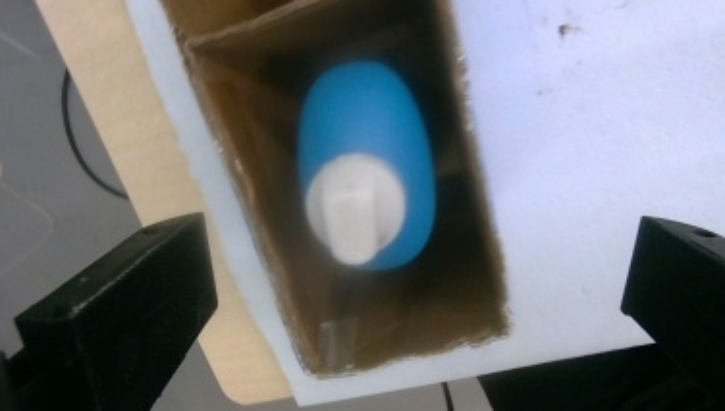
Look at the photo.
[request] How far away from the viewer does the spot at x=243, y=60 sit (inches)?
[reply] 8.1 inches
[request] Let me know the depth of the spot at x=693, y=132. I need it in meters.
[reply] 0.284 meters
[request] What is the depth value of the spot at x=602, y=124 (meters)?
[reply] 0.292 meters
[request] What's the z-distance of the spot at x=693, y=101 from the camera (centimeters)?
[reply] 27.9 centimeters
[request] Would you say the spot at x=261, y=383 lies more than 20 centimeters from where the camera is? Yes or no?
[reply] yes
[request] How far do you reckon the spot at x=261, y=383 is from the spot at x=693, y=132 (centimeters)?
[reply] 43.4 centimeters
